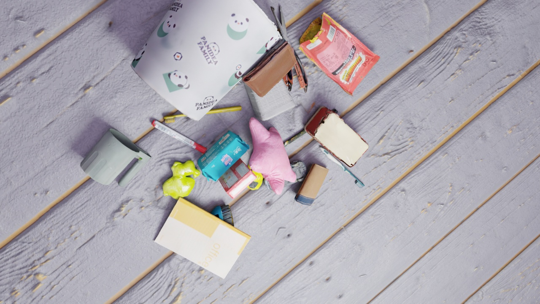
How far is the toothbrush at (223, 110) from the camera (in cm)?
94.7
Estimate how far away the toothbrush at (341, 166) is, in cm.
109.4
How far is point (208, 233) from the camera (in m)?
0.979
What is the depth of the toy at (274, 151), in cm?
93.7
